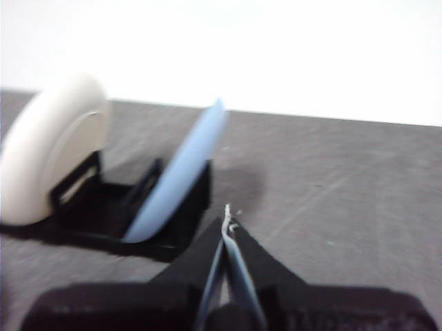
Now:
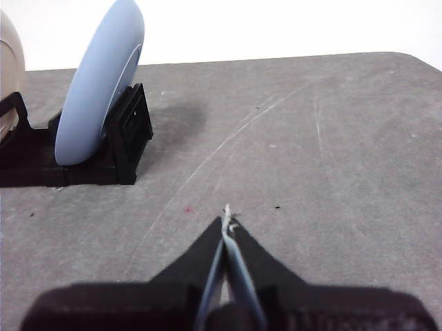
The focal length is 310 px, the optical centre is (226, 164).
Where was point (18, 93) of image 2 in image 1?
[96, 152]
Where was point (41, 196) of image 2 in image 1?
[103, 264]
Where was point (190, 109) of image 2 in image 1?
[250, 176]
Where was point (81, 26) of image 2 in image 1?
[159, 68]
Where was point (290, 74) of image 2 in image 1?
[356, 145]
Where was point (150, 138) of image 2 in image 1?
[208, 207]
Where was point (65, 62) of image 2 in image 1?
[138, 97]
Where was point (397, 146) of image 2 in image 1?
out of view
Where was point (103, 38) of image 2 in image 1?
[186, 152]
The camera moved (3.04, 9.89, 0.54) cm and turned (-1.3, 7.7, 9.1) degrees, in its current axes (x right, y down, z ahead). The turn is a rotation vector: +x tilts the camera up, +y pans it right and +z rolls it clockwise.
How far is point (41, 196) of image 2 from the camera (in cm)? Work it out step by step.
Match in image 1: (103, 264)
Lens distortion: small
With the camera's turn undone = (103, 264) rotated by (1.3, -7.7, -9.1) degrees = (72, 285)
Shift in y = 285 - 196 = 89 px
Pixels from centre = 285 - 164 = 121 px
Depth = (focal length × move down - pixels from centre × move ahead) / shift = (310 × 9.89 - 121 × 0.54) / 89 = (3065.9 - 65.34) / 89 = 3000.56 / 89 = 33.7 cm
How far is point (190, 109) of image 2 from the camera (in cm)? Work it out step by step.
Match in image 1: (250, 176)
Lens distortion: small
With the camera's turn undone = (250, 176) rotated by (1.3, -7.7, -9.1) degrees = (209, 168)
Shift in y = 168 - 109 = 59 px
Pixels from centre = 168 - 164 = 4 px
Depth = (focal length × move down - pixels from centre × move ahead) / shift = (310 × 9.89 - 4 × 0.54) / 59 = (3065.9 - 2.16) / 59 = 3063.74 / 59 = 51.9 cm
